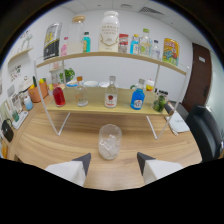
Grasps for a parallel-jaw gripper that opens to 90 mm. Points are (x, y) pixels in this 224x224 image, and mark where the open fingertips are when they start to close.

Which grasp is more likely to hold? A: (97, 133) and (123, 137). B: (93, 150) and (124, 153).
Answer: A

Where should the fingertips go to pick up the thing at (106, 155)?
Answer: [[96, 136], [124, 139]]

